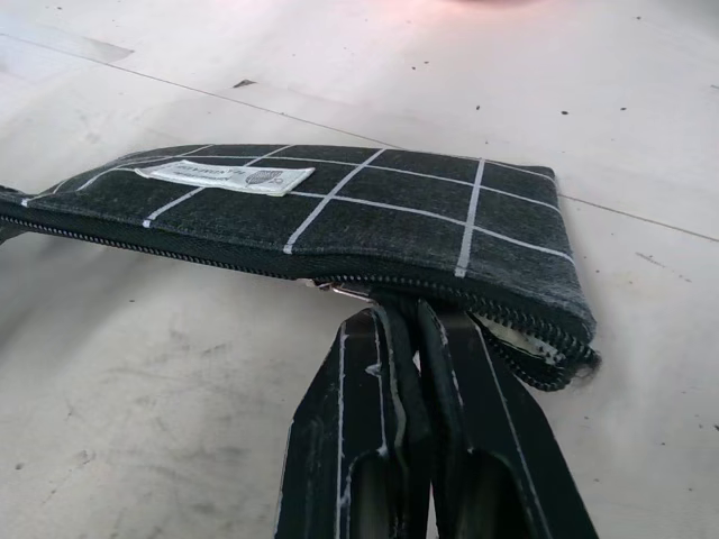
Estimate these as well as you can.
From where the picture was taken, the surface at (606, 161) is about 19.3 centimetres away.
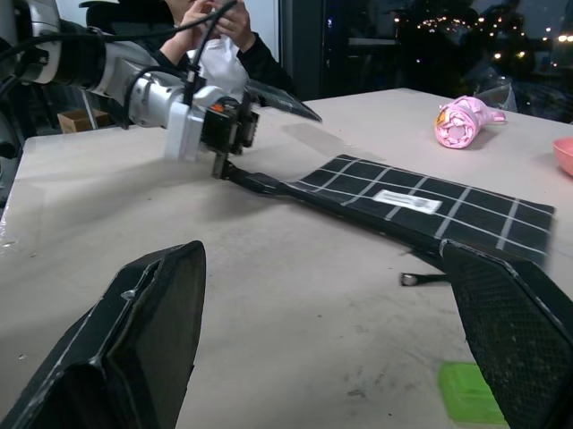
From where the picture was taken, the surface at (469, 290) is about 8.6 centimetres away.
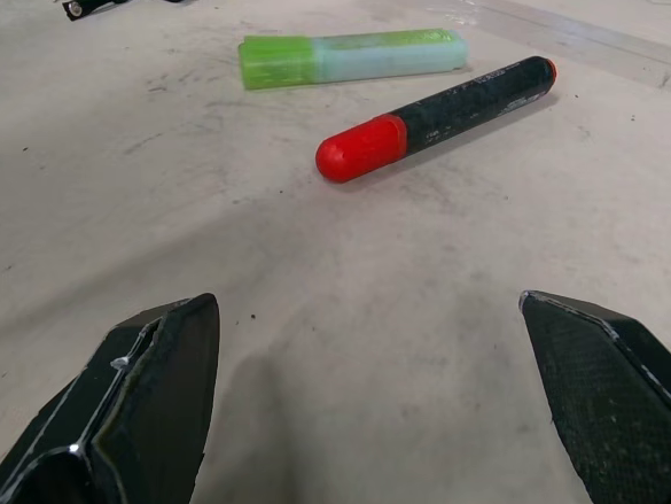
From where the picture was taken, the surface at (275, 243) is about 13.6 centimetres away.
